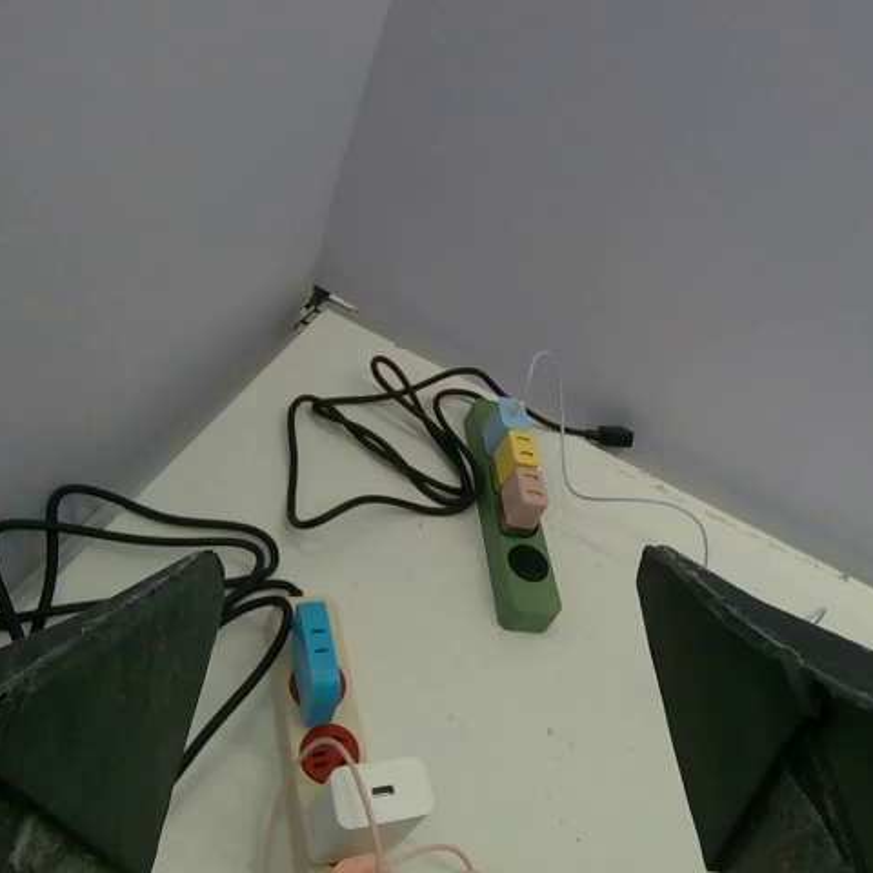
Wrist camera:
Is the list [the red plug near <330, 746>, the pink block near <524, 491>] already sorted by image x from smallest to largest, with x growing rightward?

Yes.

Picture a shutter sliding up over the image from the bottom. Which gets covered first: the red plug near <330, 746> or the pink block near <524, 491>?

The red plug.

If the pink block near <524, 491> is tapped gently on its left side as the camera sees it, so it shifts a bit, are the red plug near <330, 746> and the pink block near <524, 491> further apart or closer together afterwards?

Further apart.

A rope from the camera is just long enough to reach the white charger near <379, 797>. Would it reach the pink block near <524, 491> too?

No.

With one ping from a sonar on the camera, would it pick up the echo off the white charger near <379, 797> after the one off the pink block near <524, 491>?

No.

